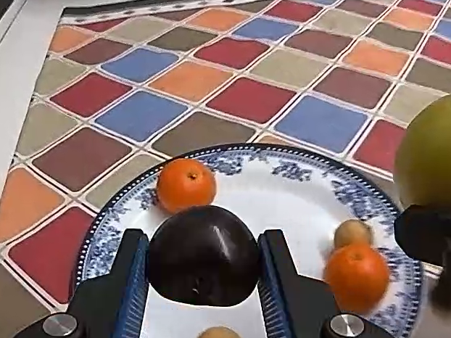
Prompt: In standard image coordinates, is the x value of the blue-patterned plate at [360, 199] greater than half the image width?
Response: yes

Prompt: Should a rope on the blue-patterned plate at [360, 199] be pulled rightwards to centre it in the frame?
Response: no

